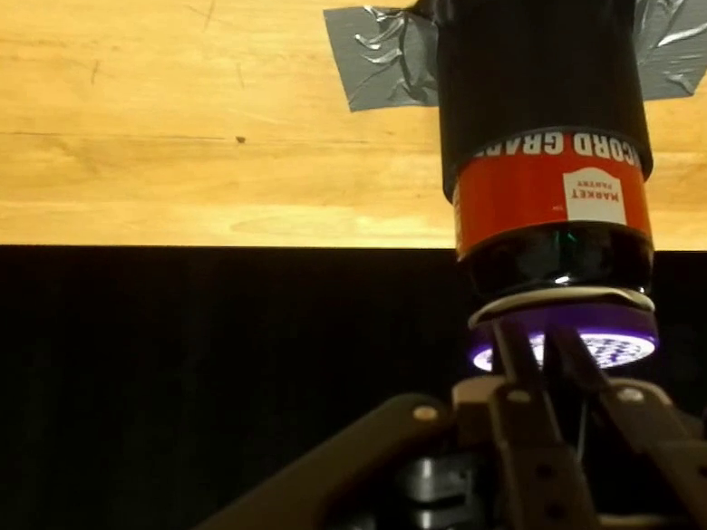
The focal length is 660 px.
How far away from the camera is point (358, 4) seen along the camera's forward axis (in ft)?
0.850

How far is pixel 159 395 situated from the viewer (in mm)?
759

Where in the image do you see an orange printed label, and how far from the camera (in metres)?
(540,193), 0.211 metres

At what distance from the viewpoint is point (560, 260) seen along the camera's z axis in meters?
0.205

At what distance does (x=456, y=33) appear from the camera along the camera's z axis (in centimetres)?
24.3

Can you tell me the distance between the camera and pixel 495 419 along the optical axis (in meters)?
0.119

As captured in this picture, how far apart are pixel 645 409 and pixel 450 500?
40mm

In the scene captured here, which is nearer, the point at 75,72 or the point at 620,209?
the point at 620,209

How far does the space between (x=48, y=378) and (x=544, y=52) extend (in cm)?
70.5

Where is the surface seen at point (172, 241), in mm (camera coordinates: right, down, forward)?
(-127, -17, 487)

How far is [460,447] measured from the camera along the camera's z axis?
0.393 ft

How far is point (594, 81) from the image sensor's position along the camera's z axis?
0.221 m

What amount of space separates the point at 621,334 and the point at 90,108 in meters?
0.264

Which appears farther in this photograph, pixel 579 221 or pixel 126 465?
pixel 126 465

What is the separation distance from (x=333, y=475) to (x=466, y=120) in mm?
163

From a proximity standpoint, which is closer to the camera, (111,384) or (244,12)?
(244,12)

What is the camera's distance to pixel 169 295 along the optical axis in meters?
0.806

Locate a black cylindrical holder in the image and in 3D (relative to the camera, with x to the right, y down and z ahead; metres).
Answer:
(545,68), at (0.065, -0.067, 0.222)

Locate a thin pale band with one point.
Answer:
(553, 295)

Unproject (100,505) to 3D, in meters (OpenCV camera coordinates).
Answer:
(-0.261, 0.251, 0.716)
